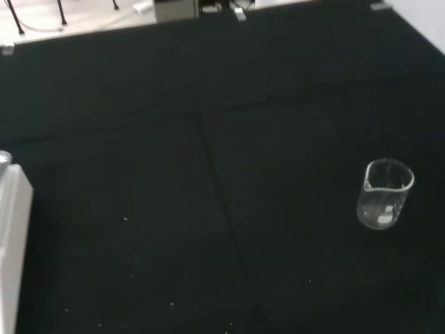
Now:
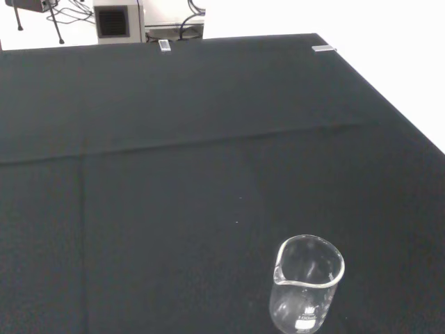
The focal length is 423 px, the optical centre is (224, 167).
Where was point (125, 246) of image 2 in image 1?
[246, 176]
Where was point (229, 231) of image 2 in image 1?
[319, 163]
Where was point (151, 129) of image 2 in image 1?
[245, 89]
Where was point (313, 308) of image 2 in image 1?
[391, 207]
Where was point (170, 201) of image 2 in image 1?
[271, 144]
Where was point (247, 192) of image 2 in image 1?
[329, 134]
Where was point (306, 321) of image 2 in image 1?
[386, 216]
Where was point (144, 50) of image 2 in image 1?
[222, 21]
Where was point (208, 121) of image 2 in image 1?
[289, 80]
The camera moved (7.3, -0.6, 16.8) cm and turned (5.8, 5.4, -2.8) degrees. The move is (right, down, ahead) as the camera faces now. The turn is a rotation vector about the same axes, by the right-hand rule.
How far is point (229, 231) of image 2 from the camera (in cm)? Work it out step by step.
Match in image 1: (319, 163)
Lens distortion: small
Corrected for the turn = (319, 163) rotated by (-5.8, -5.4, 2.8) degrees = (277, 209)
Disparity in x = 277 - 229 = 48 px
Pixels from centre = 277 - 224 = 53 px
Depth = (focal length * move right - pixels from centre * move ahead) / disparity = (423 * 7.3 - 53 * 16.8) / 48 = (3087.9 - 890.4) / 48 = 2197.5 / 48 = 45.8 cm
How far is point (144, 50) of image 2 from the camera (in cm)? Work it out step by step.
Match in image 1: (222, 21)
Lens distortion: small
Corrected for the turn = (222, 21) rotated by (-5.8, -5.4, 2.8) degrees = (189, 66)
Disparity in x = 189 - 144 = 45 px
Pixels from centre = 189 - 224 = -35 px
Depth = (focal length * move right - pixels from centre * move ahead) / disparity = (423 * 7.3 - (-35) * 16.8) / 45 = (3087.9 - (-588)) / 45 = 3675.9 / 45 = 81.7 cm
